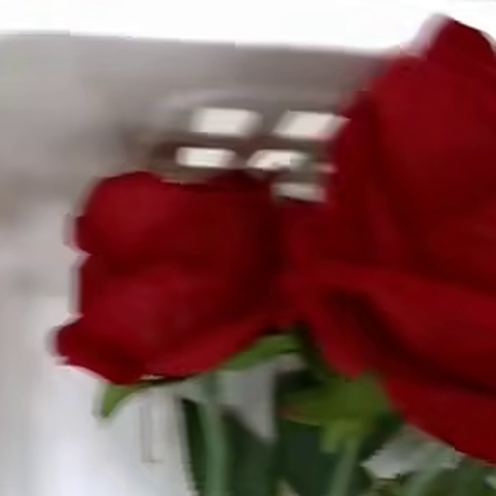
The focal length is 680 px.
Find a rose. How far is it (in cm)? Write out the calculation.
Location: (151, 275)
Opposite edges: (79, 278), (277, 278)
Apparent size = 277 − 79 = 198 px
True size ≈ 5.9 cm
Distance from the camera = focal length × true size / apparent size = 680 × 5.9 / 198 = 20.3 cm
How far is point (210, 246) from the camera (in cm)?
19.0
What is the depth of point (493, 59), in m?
0.146
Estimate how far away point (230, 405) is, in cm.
25.4
